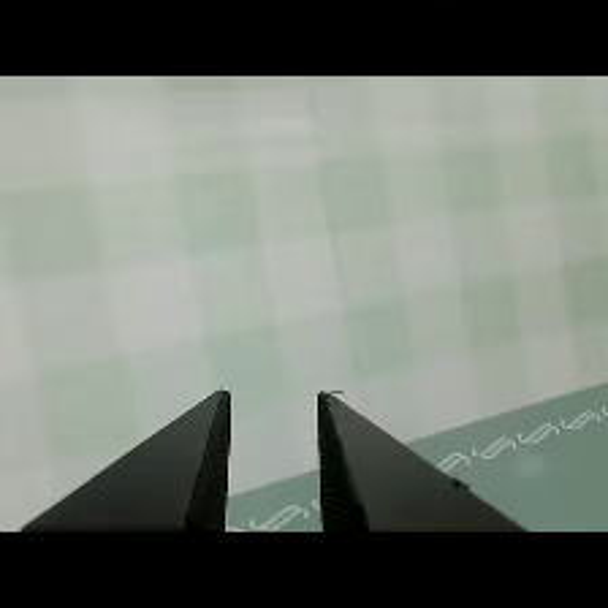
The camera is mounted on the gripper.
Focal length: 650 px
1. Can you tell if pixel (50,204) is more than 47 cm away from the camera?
No
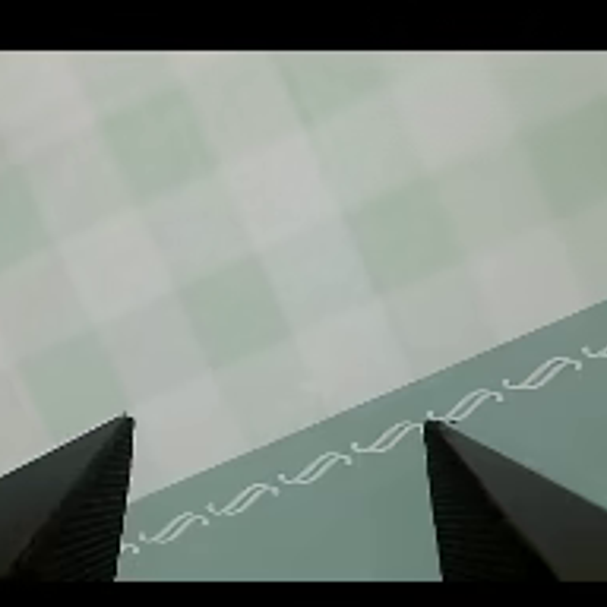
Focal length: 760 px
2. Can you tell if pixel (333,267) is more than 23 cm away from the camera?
Yes
